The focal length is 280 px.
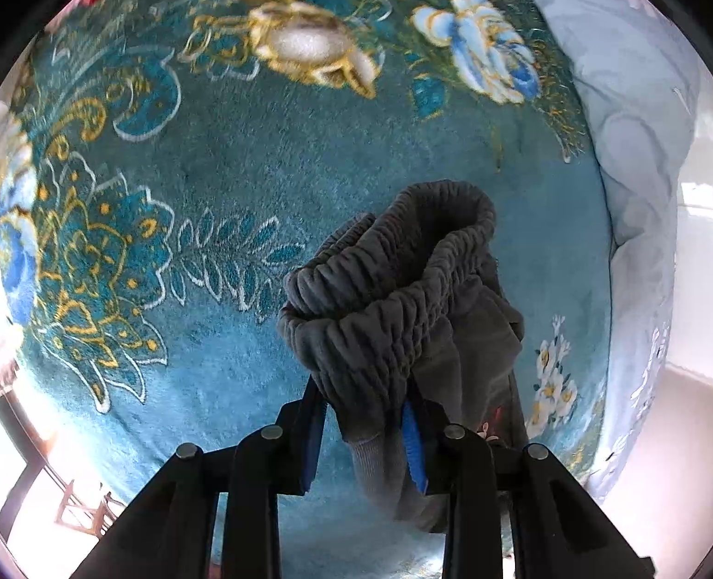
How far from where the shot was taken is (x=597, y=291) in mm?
327

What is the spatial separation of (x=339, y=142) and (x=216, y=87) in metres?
0.10

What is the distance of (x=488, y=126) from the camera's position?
0.706ft

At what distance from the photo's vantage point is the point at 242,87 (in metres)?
0.14

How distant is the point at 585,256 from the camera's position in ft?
0.98

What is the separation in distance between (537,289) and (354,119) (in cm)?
24.6

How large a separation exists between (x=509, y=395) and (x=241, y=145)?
0.30 meters

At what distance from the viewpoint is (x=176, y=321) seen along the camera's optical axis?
5.89 inches

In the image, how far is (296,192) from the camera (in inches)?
6.64

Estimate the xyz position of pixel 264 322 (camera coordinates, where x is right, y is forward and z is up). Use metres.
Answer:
(-0.058, 0.171, -0.020)

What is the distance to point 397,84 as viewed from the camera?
18.1 centimetres

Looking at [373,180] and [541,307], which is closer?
[373,180]

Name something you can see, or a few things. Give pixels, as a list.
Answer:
- gathered elastic waistband [397,284]
- white floor [697,404]

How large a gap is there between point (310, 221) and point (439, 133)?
5.12 inches

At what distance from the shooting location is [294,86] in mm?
157

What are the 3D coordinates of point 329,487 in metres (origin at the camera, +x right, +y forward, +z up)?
(-0.024, 0.204, -0.172)

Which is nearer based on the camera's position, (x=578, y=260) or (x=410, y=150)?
(x=410, y=150)

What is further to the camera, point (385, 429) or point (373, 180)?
point (373, 180)
